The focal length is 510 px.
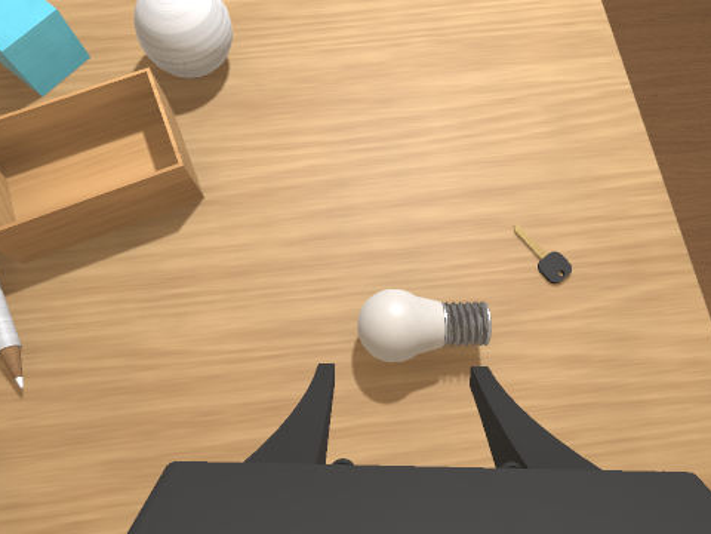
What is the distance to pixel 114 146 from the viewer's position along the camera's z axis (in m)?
0.35

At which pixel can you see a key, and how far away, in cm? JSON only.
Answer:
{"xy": [547, 260], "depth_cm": 32.4}

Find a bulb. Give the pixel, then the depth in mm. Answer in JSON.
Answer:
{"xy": [419, 325], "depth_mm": 277}

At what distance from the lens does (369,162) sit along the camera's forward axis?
0.35 meters

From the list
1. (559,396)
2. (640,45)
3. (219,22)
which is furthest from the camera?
(640,45)

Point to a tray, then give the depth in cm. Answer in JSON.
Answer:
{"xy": [76, 165], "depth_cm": 35.0}

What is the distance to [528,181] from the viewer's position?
0.35 meters

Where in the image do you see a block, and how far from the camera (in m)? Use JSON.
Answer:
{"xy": [27, 40], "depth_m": 0.338}

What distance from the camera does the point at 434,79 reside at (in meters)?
0.37

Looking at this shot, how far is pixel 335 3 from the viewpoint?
0.40 m

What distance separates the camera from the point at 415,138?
35.8 cm

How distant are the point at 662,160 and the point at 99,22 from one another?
1234 millimetres

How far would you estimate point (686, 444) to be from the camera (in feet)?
0.95

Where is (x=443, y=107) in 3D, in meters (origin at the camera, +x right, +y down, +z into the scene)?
(0.063, -0.114, 0.366)

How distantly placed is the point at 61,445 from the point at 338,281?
18.5cm

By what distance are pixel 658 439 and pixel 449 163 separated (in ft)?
0.69

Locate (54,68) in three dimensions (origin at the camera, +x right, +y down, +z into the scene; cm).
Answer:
(-21.4, -14.0, 36.5)

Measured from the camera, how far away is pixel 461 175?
1.141 ft

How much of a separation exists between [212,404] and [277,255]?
0.322ft

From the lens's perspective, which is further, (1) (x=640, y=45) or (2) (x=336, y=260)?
(1) (x=640, y=45)

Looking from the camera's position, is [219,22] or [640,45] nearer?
[219,22]

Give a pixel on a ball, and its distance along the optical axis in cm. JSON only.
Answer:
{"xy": [184, 34], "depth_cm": 32.5}
